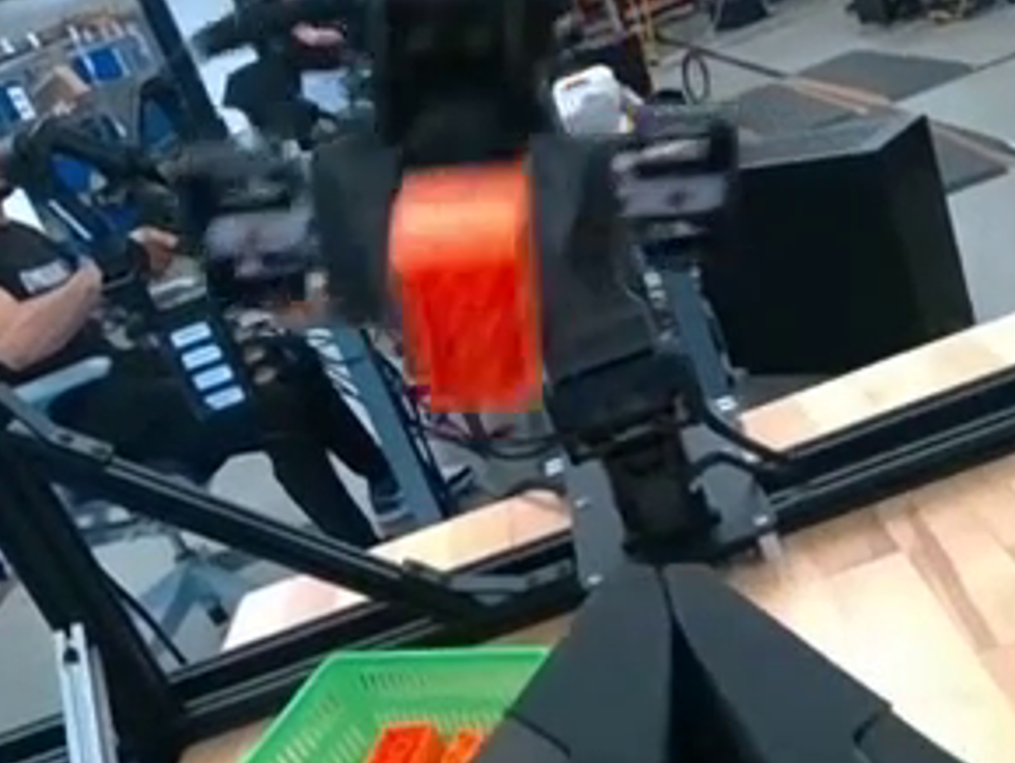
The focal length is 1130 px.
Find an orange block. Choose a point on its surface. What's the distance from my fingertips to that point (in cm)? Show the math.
Where the fingertips would meet: pixel (675, 608), depth ≈ 10.9 cm
Orange block: pixel (467, 246), depth ≈ 30.1 cm
Ahead = object depth − fingertip depth = 30.1 − 10.9 = 19.2 cm
Right of the fingertips ≈ -3.7 cm
Down from the fingertips ≈ -6.4 cm
Straight-line distance = √(ahead² + right² + down²) = √(19.2² + (-3.7)² + (-6.4)²) = 20.6 cm
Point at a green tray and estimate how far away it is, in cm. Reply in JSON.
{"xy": [442, 687], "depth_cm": 60.5}
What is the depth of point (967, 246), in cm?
319.3
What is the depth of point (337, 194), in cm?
37.7
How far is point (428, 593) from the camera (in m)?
0.70
